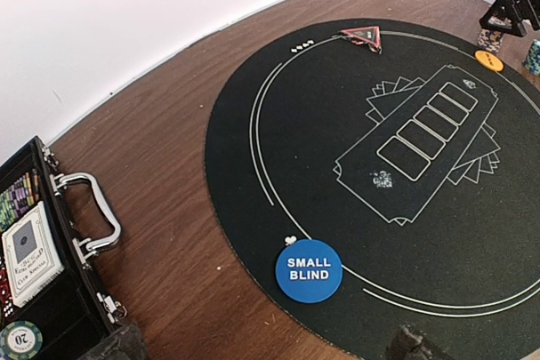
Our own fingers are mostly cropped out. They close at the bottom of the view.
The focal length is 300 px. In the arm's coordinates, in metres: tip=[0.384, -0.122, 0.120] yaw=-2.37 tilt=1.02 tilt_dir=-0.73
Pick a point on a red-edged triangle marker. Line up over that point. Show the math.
Red-edged triangle marker: at (358, 36)
Where the gripper would land: (284, 358)
Error right in the picture ≈ 0.118 m
Error up in the picture ≈ 0.375 m
Picture right, in the arm's axes = (cos(yaw), sin(yaw)) = (cos(-2.37), sin(-2.37)) = (-0.717, -0.697)
Picture up, in the arm's axes = (-sin(yaw), cos(yaw)) = (0.697, -0.717)
Move = error right × picture right + error up × picture up = 0.118 × (-0.717, -0.697) + 0.375 × (0.697, -0.717) = (0.177, -0.351) m
Goal = tip + move = (0.384, -0.122) + (0.177, -0.351) = (0.561, -0.473) m
Distance to move = √(0.177² + (-0.351)²) = 0.393 m
Lined up already (within 0.02 m)? 0.393 ≥ 0.02, so no
